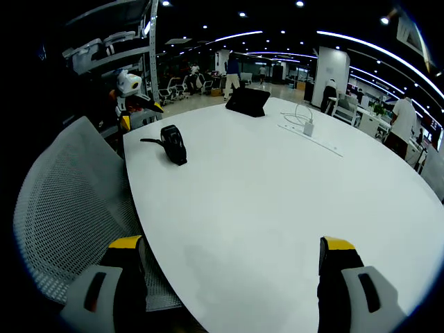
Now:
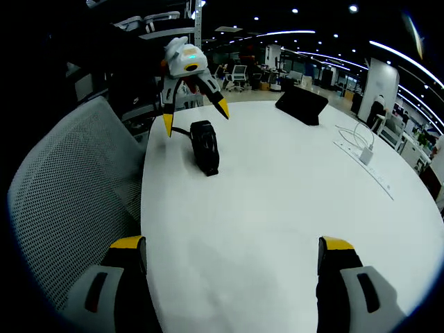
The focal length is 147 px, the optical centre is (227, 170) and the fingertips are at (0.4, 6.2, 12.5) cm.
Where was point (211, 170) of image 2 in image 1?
[181, 160]
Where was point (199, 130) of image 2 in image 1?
[168, 133]
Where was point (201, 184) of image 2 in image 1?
[176, 172]
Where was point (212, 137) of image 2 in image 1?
[179, 135]
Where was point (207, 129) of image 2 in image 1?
[173, 130]
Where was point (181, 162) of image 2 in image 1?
[157, 161]
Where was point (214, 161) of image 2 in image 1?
[182, 154]
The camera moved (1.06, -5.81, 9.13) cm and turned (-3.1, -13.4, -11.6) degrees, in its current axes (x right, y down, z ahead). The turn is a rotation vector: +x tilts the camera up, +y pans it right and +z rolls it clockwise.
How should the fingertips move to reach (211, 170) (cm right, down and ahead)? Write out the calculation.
Same point in image 1: (181, 160)
Lens distortion: small
Corrected for the turn = (181, 160) rotated by (3.1, 13.4, 11.6) degrees = (220, 147)
Disparity in y = 147 - 170 = -23 px
Pixels from centre = 147 - 170 = -23 px
Depth = (focal length * move down - pixels from centre * move ahead) / disparity = (147 * (-5.81) - (-23) * 9.13) / (-23) = (-854.07 - (-209.99)) / (-23) = -644.08 / (-23) = 28.0 cm
Right of the camera = (x - centre x) * depth / focal length = (211 - 227) * 28.0 / 147 = -3.0 cm
Down from the camera = (y - centre y) * depth / focal length = (170 - 170) * 28.0 / 147 = 0.0 cm
From the fingertips = (right, down, depth) - fingertips = (-3.0, 0.0, 28.0) - (0.4, 6.2, 12.5) = (-3.4, -6.2, 15.5) cm
Between the fingers? no
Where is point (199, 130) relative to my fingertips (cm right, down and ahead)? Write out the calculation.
Same point in image 1: (168, 133)
Lens distortion: too large to triangulate
Estimated depth: about 26.5 cm
Right of the camera: about -5.2 cm
Down from the camera: about -7.4 cm
From the fingertips = (right, down, depth) - fingertips = (-5.2, -7.4, 26.5) - (0.4, 6.2, 12.5) = (-5.6, -13.6, 14.0) cm
Between the fingers? no
